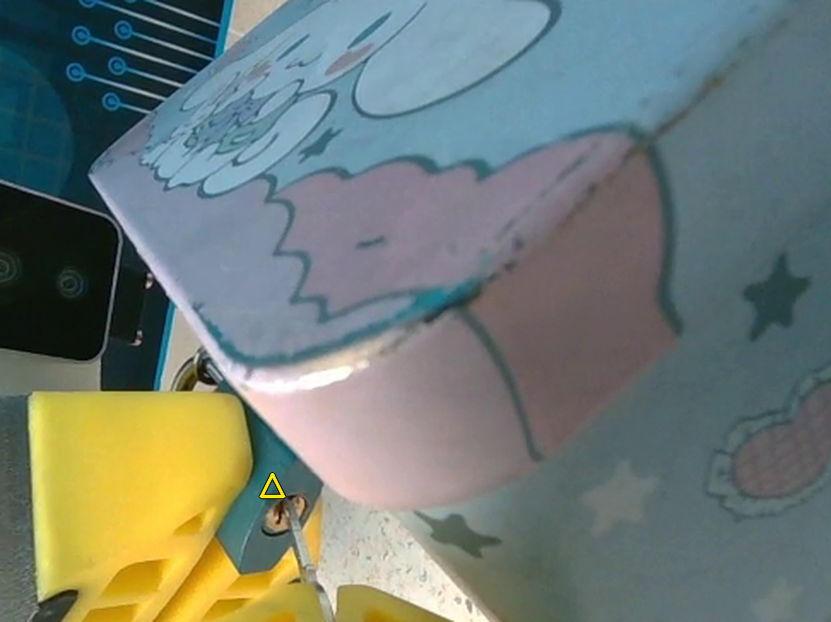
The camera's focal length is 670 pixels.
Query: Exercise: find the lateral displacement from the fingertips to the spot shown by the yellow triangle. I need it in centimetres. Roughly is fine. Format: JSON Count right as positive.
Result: {"right_cm": -1}
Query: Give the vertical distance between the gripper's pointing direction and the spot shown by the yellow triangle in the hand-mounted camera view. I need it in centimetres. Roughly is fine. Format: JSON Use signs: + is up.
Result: {"up_cm": 1}
